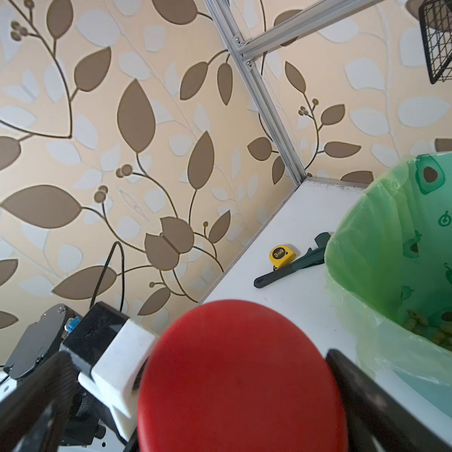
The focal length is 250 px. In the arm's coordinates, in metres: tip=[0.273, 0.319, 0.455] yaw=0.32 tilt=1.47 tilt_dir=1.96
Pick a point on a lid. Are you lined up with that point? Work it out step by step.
Lid: at (240, 375)
Going straight down, the gripper lands at: (195, 365)
Error right in the image ~ 0.018 m
Error up in the image ~ -0.009 m
Image right, in the arm's axes = (cos(yaw), sin(yaw)) = (cos(0.32), sin(0.32)) = (0.949, 0.315)
Image up, in the arm's axes = (-sin(yaw), cos(yaw)) = (-0.315, 0.949)
Move = error right * image right + error up * image up = 0.018 * (0.949, 0.315) + (-0.009) * (-0.315, 0.949) = (0.020, -0.003) m
New position = tip + move = (0.273, 0.319) + (0.020, -0.003) = (0.293, 0.316) m
Length of the move = sqrt(0.020**2 + (-0.003)**2) = 0.02022 m
Lined up (within 0.02 m)? 0.02022 >= 0.02, so no
